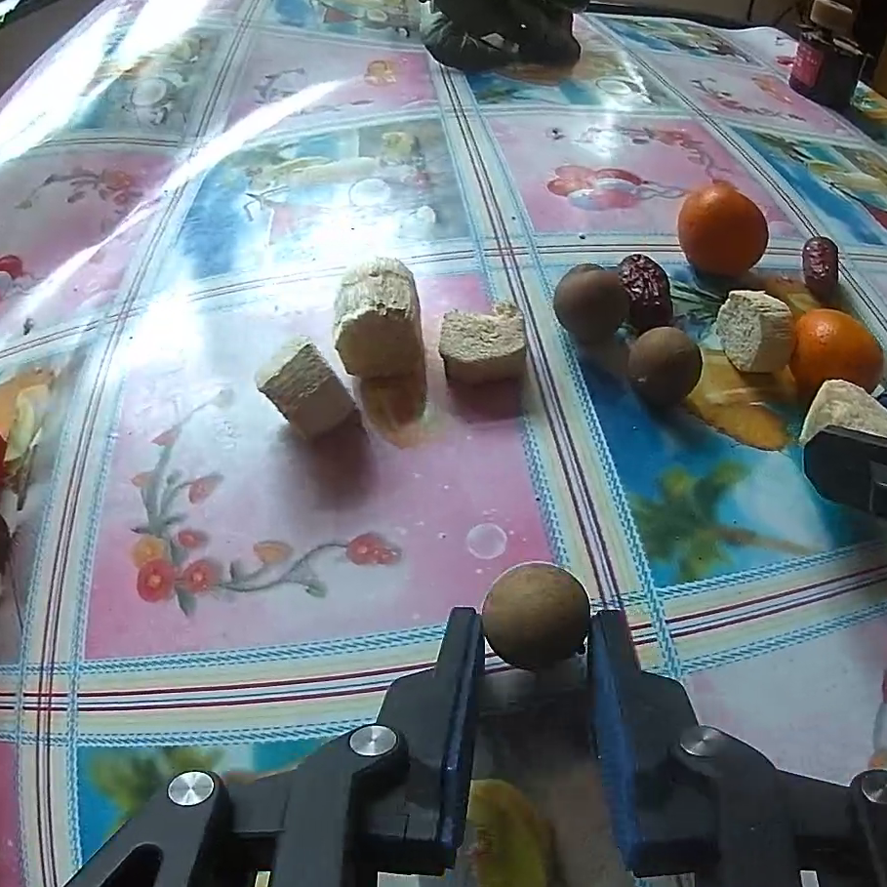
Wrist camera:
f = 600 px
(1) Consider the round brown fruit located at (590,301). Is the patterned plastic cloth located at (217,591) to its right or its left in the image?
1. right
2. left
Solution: 2
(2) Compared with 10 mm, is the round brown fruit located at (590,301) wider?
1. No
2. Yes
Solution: 2
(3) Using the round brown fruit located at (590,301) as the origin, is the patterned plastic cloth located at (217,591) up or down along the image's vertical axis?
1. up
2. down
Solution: 2
